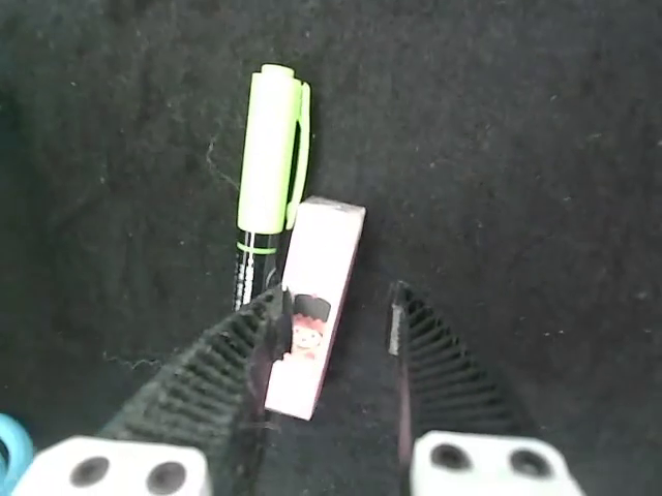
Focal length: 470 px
- What's the depth of the eraser at [313, 309] in this frame?
- 0.125 m
- I need the actual distance from the surface at [587, 257] to the eraser at [313, 309], not the on-screen one.
- 0.079 m
- how far the surface at [423, 285] from the surface at [584, 297]
- 0.047 m
- Which lies at the greater depth: the surface at [329, 306] or the surface at [389, 404]?
- the surface at [389, 404]
- Could you estimate how far the surface at [535, 265] is from the camera?
- 0.135 m
- What is the distance between the surface at [389, 404] and the surface at [515, 281], measured point to point?
- 0.055 m
- Estimate the true distance between the surface at [329, 306] and the surface at [535, 265].
- 0.061 m
- At what distance from the camera does the surface at [423, 285] appear?
- 0.138 m
